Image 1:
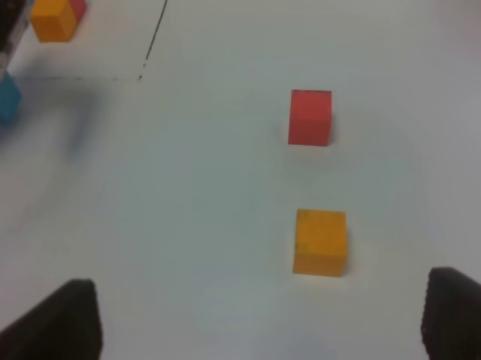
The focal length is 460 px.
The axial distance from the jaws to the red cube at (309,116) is three hundred twenty-seven millimetres.
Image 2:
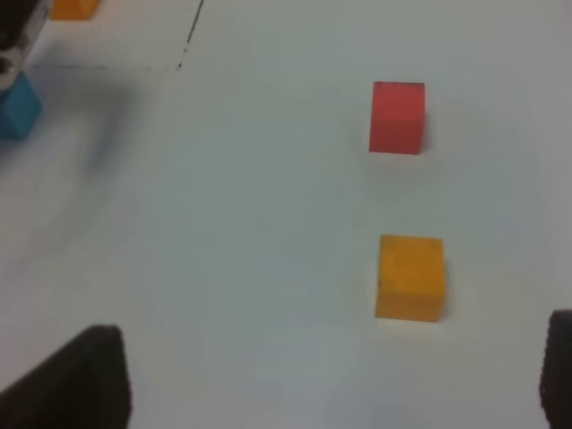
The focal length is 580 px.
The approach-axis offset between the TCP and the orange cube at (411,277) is two hundred nine millimetres.
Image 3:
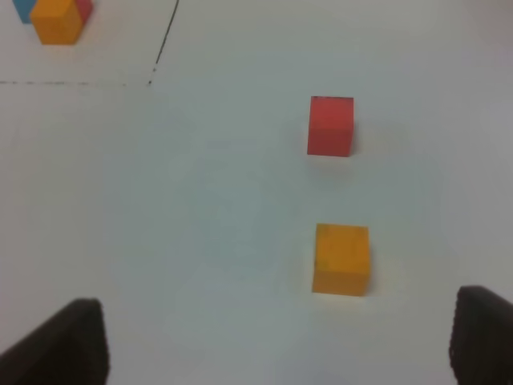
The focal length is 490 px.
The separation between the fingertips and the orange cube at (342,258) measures two hundred forty-five millimetres.
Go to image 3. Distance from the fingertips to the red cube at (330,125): three hundred thirty-seven millimetres.
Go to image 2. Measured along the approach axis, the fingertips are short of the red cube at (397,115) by three hundred twenty-eight millimetres.
